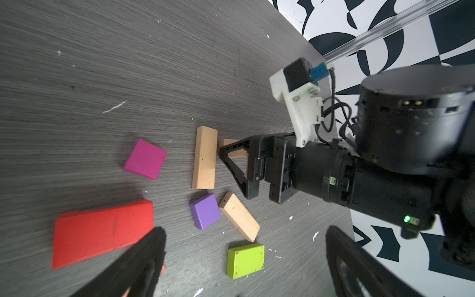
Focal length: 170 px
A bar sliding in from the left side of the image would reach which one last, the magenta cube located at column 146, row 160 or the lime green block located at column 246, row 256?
the lime green block
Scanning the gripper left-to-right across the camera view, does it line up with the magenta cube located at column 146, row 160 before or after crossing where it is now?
before
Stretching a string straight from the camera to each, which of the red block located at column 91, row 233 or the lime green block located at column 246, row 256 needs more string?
the lime green block
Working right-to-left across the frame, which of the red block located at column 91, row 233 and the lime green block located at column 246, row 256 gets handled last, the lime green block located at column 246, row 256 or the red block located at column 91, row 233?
the red block
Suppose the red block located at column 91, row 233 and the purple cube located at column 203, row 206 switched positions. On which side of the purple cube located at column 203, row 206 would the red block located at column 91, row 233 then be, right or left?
right
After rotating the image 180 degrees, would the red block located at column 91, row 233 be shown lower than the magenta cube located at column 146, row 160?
no
